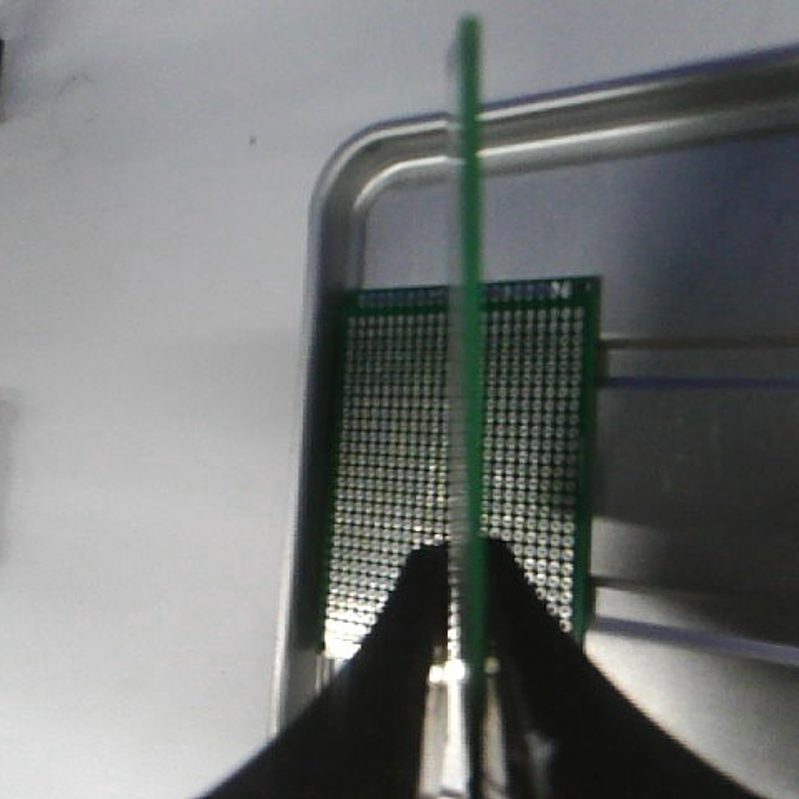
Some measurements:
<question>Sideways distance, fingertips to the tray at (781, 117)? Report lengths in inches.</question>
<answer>The off-center distance of the tray at (781, 117) from the gripper centerline is 2.1 inches to the right.</answer>
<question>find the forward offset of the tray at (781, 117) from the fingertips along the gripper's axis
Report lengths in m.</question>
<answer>Depth-wise, along the approach, the tray at (781, 117) lies in front of the fingers by 0.044 meters.</answer>
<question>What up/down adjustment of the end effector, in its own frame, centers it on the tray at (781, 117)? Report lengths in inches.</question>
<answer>The gripper's vertical error to the tray at (781, 117), expressed in its own frame, is 2.5 inches up.</answer>
